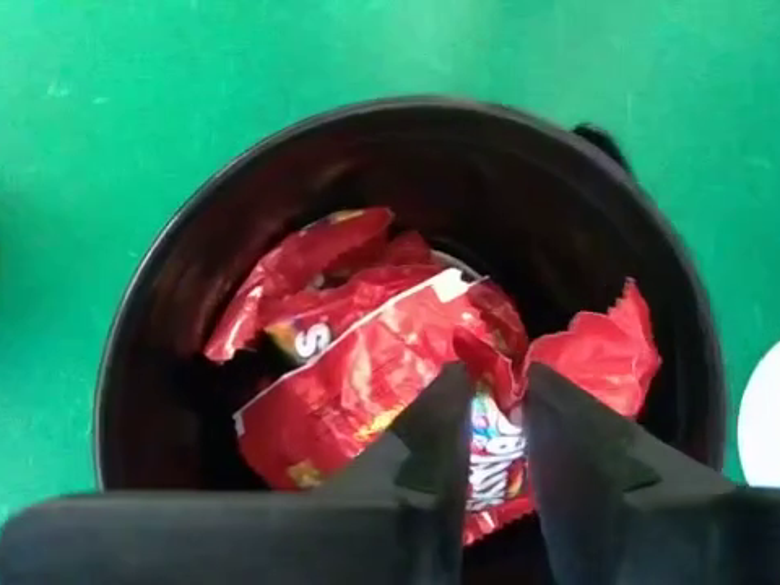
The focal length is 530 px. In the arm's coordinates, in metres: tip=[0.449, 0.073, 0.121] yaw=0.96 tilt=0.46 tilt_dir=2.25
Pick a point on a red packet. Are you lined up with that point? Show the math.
Red packet: pixel (489, 455)
Going straight down, the gripper lands at: (438, 365)
Error right in the picture ≈ 0.005 m
Error up in the picture ≈ -0.022 m
Picture right, in the arm's axes = (cos(yaw), sin(yaw)) = (cos(0.96), sin(0.96)) = (0.574, 0.819)
Picture up, in the arm's axes = (-sin(yaw), cos(yaw)) = (-0.819, 0.574)
Move = error right · picture right + error up · picture up = 0.005 · (0.574, 0.819) + (-0.022) · (-0.819, 0.574) = (0.021, -0.009) m
Goal = tip + move = (0.449, 0.073) + (0.021, -0.009) = (0.470, 0.064) m
Length of the move = √(0.021² + (-0.009)²) = 0.023 m
Lined up (within 0.02 m)? 0.023 ≥ 0.02, so no
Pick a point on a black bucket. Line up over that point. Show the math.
Black bucket: pixel (111, 374)
Going straight down, the gripper lands at: (438, 365)
Error right in the picture ≈ -0.080 m
Error up in the picture ≈ 0.003 m
Picture right, in the arm's axes = (cos(yaw), sin(yaw)) = (cos(0.96), sin(0.96)) = (0.574, 0.819)
Picture up, in the arm's axes = (-sin(yaw), cos(yaw)) = (-0.819, 0.574)
Move = error right · picture right + error up · picture up = -0.080 · (0.574, 0.819) + 0.003 · (-0.819, 0.574) = (-0.048, -0.064) m
Goal = tip + move = (0.449, 0.073) + (-0.048, -0.064) = (0.401, 0.009) m
Length of the move = √((-0.048)² + (-0.064)²) = 0.080 m
Lined up already (within 0.02 m)? 0.080 ≥ 0.02, so no
